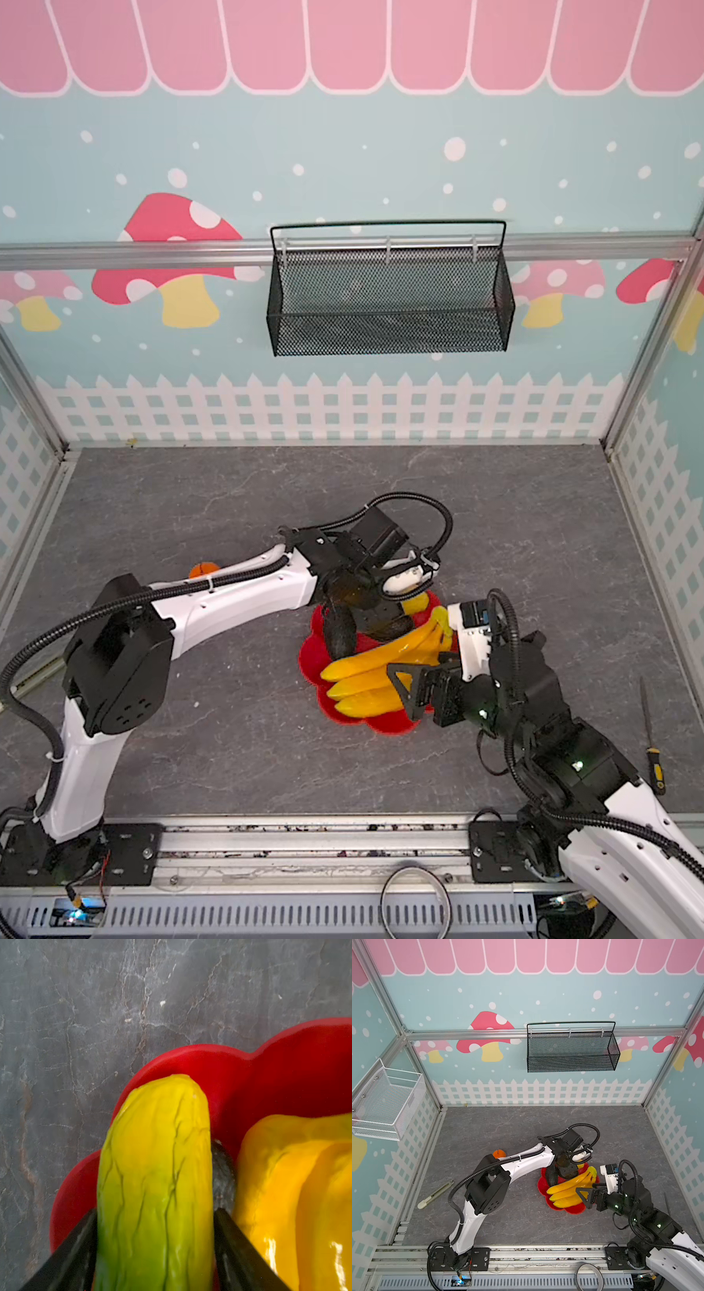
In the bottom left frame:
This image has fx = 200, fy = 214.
The end effector reaches the oblong green-yellow fruit at (156, 1167) with its fingertips after moving zero centimetres to the right, four centimetres up and zero centimetres back.
